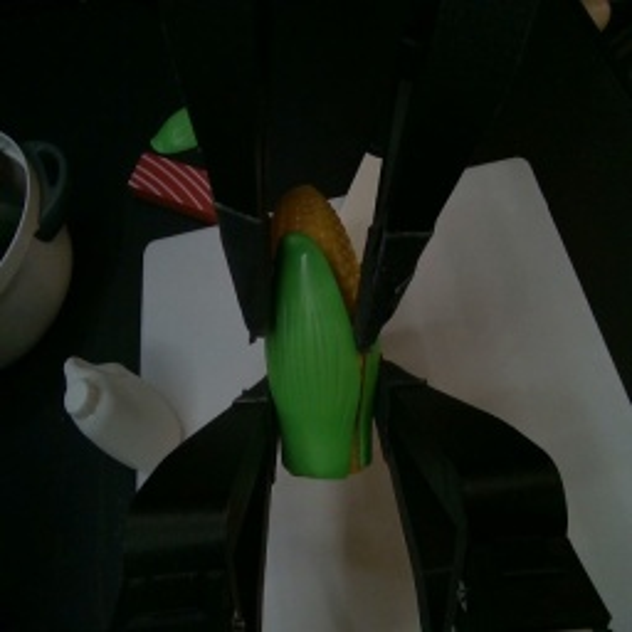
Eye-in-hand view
When point (x=43, y=85) and the white board at (x=507, y=322) are compared by distance to the camera, the closer is the white board at (x=507, y=322).
In this image, the depth of point (x=137, y=302) is roughly 0.251 m.
Of point (x=519, y=122) and point (x=554, y=295), the one nearer the lens is point (x=554, y=295).
A straight line from the white board at (x=507, y=322) to point (x=127, y=156) would be 0.283 m long.
The depth of point (x=529, y=275) is 0.237 m.
The distance from the camera to point (x=573, y=415) is 0.208 m.
Along the camera's viewing axis, point (x=127, y=156) is 0.295 m out.
